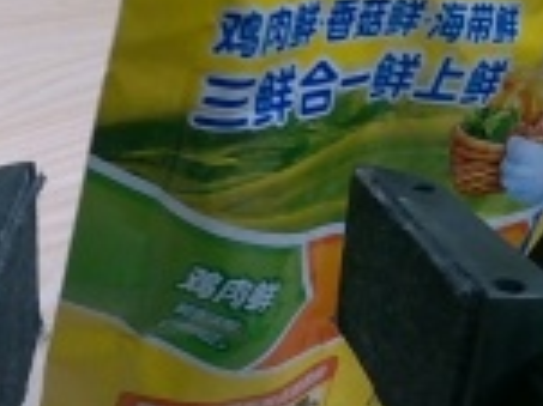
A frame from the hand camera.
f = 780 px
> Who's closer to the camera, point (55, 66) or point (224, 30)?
point (224, 30)
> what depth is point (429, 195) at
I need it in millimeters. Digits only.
102
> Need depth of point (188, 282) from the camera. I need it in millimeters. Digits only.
120
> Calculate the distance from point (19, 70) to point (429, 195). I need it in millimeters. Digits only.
339
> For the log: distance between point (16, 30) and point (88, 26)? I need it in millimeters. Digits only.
47
